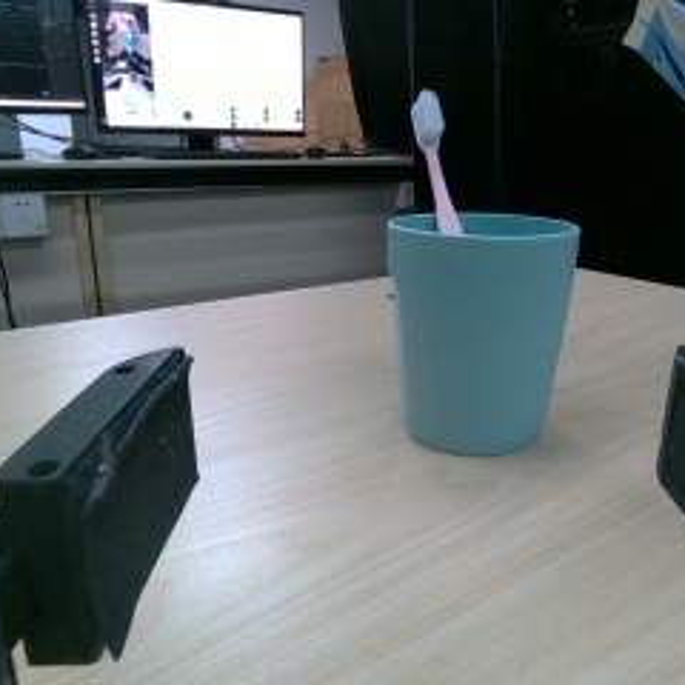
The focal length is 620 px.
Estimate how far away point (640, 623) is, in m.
0.185
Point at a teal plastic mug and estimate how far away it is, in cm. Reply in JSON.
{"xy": [483, 278], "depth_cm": 24.9}
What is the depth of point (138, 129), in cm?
163.5
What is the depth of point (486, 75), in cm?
143.5
